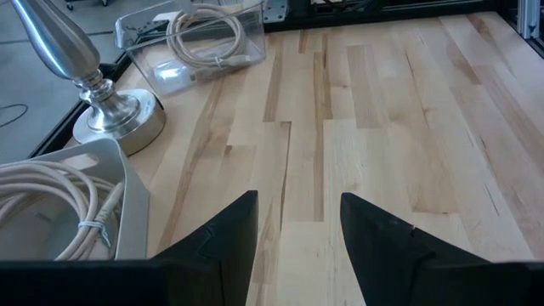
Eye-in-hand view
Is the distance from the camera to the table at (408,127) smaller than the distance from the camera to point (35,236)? nope
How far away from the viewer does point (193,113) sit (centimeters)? 44.1 cm
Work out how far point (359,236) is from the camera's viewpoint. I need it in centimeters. 8.7 cm
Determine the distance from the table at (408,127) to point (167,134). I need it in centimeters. 34.3 cm
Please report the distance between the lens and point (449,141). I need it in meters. 0.336 m
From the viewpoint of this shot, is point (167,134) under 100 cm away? yep
